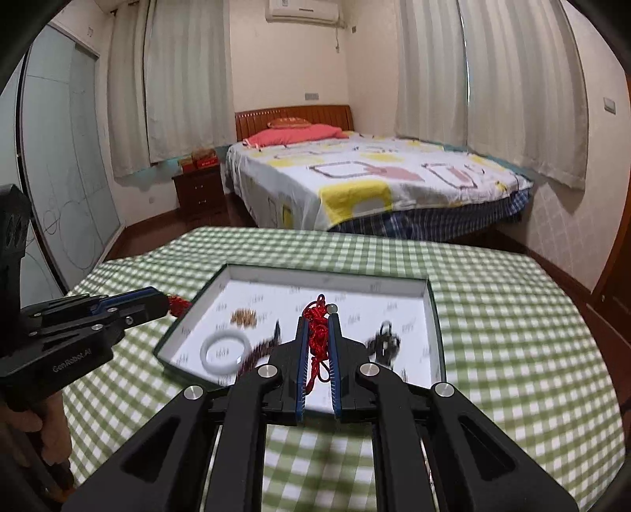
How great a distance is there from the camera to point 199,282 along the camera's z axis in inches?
16.23

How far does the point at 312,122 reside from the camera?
7.827 feet

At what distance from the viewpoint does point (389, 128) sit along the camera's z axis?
2.099 metres

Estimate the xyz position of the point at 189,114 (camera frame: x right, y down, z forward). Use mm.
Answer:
(-1238, -1431, 1752)

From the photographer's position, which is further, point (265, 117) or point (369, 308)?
point (265, 117)

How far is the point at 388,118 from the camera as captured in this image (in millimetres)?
2047

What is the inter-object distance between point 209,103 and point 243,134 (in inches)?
19.99

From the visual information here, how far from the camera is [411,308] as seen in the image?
12.77 inches

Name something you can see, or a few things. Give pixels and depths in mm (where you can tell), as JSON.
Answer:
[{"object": "bed", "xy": [366, 173], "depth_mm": 734}, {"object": "tray", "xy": [432, 314], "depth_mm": 277}, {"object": "red knotted cord charm", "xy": [319, 335]}, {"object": "white bangle", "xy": [224, 350]}]

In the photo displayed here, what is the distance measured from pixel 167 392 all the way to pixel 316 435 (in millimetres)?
186

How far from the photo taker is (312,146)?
1.546 m

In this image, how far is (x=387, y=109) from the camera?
2.000 meters

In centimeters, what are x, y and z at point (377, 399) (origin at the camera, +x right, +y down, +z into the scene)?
(1.8, 4.1, 6.3)

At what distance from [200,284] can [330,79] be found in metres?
2.908

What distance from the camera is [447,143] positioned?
1464mm

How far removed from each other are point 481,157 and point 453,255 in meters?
1.325

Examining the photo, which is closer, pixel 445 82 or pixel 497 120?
pixel 497 120

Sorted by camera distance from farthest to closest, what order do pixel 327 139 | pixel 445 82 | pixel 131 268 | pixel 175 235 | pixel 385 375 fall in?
pixel 327 139
pixel 175 235
pixel 445 82
pixel 131 268
pixel 385 375
